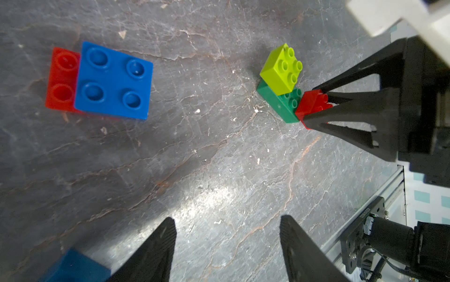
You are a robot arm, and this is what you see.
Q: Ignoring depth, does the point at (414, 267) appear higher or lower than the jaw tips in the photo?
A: lower
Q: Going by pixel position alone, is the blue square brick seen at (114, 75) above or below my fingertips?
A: above
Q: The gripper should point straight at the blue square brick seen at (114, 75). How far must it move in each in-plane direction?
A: left by 5.8 centimetres and up by 7.8 centimetres
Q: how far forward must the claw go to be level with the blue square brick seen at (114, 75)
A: 2.4 centimetres
